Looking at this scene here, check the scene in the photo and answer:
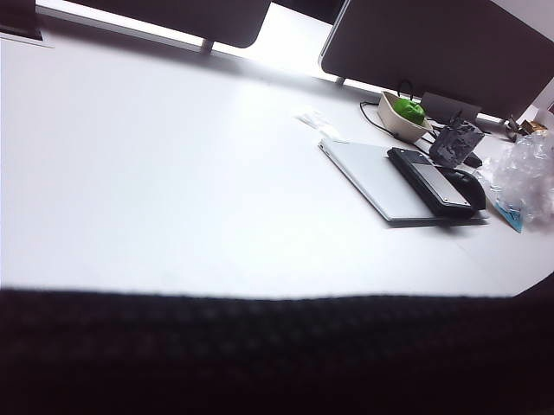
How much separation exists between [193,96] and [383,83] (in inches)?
24.82

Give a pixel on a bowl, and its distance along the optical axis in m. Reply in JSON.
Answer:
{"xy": [401, 120], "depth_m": 0.939}

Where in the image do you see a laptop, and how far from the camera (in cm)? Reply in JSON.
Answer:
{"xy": [381, 176], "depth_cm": 70.9}

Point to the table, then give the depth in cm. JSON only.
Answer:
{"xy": [172, 173], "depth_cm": 46.9}

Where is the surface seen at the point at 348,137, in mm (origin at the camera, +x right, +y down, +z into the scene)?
(133, -146, 813)

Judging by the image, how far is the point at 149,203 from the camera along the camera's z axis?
0.412 m

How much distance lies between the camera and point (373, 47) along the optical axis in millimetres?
989

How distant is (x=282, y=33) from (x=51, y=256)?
807mm

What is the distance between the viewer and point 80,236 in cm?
34.5

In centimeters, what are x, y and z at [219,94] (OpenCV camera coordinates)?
(-11.7, -20.5, 70.8)

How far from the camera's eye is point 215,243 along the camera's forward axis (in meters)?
0.407

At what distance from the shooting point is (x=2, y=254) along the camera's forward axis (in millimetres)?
302

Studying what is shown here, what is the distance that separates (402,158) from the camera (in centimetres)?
76.2

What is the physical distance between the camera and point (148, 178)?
1.454ft

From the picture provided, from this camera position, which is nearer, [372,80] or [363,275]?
[363,275]

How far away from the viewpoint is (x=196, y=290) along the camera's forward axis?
35.1 cm

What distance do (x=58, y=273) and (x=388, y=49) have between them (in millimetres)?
950

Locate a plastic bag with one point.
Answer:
(525, 169)

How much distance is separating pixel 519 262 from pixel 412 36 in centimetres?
62.8

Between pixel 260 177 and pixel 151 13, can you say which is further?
pixel 151 13

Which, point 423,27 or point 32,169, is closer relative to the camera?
point 32,169
